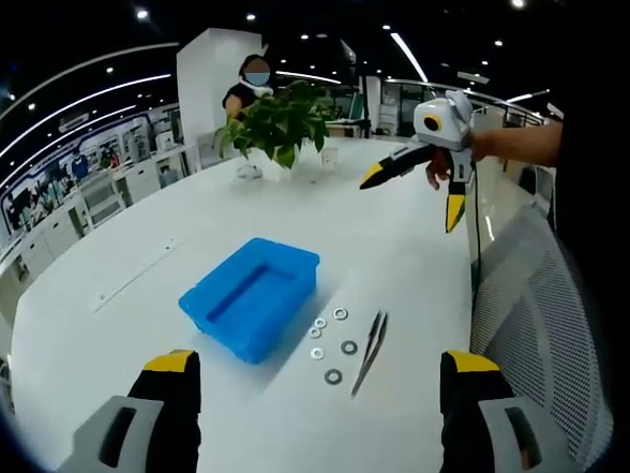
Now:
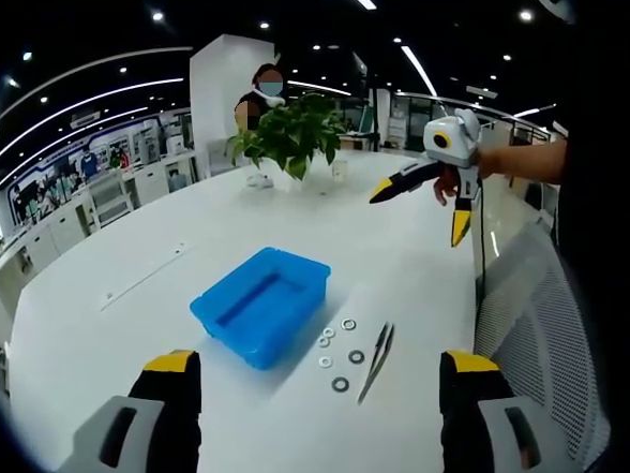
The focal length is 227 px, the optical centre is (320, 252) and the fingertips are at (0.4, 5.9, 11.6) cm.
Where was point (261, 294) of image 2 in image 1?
[251, 286]
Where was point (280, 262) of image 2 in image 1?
[268, 252]
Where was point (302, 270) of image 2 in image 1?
[291, 260]
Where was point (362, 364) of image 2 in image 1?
[355, 354]
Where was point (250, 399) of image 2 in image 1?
[243, 393]
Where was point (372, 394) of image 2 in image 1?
[366, 386]
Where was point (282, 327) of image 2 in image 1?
[272, 319]
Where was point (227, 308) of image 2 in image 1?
[217, 302]
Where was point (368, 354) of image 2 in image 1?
[361, 344]
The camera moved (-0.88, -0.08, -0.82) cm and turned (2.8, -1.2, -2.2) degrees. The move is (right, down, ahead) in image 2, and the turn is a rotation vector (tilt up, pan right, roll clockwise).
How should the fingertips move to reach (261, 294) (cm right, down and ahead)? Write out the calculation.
Match in image 1: (251, 286)
Lens distortion: small
Corrected for the turn = (251, 286) rotated by (-2.8, 1.2, 2.2) degrees = (254, 295)
Disparity in x = 254 - 261 = -7 px, too small to triangulate
Depth ≈ 34.0 cm
Right of the camera ≈ -9.0 cm
Down from the camera ≈ 6.5 cm
From the fingertips = (right, down, depth) - fingertips = (-9.0, 6.5, 34.0) - (0.4, 5.9, 11.6) = (-9.4, 0.6, 22.4) cm
Between the fingers? no
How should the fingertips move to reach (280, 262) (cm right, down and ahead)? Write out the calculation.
Match in image 1: (268, 252)
Lens distortion: small
Corrected for the turn = (268, 252) rotated by (-2.8, 1.2, 2.2) degrees = (273, 261)
Disparity in x = 273 - 280 = -7 px, too small to triangulate
Depth ≈ 36.1 cm
Right of the camera = (x - centre x) × depth / focal length = (280 - 320) × 36.1 / 227 = -6.4 cm
Down from the camera = (y - centre y) × depth / focal length = (262 - 252) × 36.1 / 227 = 1.6 cm
From the fingertips = (right, down, depth) - fingertips = (-6.4, 1.6, 36.1) - (0.4, 5.9, 11.6) = (-6.8, -4.3, 24.5) cm
Between the fingers? no
